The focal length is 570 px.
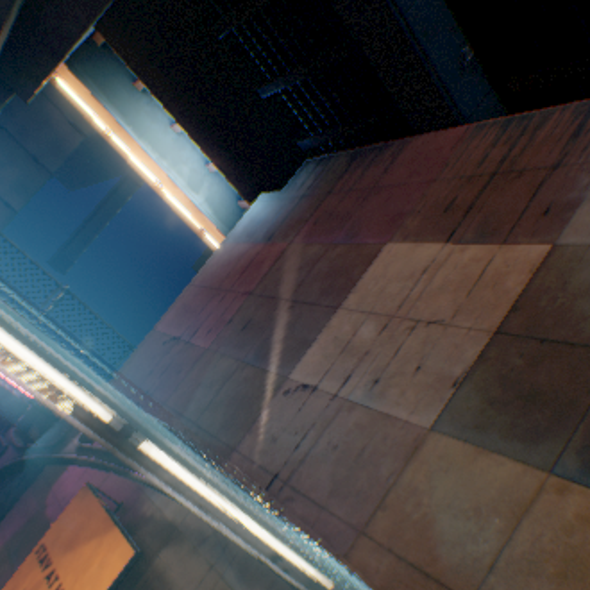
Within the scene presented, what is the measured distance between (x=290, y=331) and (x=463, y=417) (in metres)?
4.14

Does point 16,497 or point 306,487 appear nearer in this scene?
point 306,487

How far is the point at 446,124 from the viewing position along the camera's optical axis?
13735mm

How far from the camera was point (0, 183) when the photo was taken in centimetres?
3013

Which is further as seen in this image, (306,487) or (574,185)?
(574,185)

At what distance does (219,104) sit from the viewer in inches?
559

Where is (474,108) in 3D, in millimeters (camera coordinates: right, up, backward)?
(3913, 4155, -14152)

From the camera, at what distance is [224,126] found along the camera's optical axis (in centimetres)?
1444

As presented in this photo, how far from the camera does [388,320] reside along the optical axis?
29.7 ft

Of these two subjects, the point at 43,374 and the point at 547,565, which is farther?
the point at 547,565

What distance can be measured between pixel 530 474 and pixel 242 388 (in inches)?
208

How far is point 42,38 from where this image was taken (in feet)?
47.3

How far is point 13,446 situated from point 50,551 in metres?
3.18

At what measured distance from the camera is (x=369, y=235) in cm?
1115

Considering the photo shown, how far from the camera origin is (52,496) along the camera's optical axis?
11.7m

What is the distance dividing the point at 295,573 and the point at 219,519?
2.88ft

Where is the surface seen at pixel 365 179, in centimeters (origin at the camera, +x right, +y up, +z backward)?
(139, 240, -1282)

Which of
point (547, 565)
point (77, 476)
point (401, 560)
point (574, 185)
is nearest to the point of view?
point (547, 565)

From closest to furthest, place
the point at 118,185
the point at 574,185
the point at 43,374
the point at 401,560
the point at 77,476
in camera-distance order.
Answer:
the point at 43,374
the point at 401,560
the point at 574,185
the point at 77,476
the point at 118,185

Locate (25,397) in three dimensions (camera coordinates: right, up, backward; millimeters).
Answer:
(-5941, -2275, -11702)

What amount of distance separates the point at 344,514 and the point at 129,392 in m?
7.43

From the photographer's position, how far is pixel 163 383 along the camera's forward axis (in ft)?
39.9

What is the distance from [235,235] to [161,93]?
410 cm
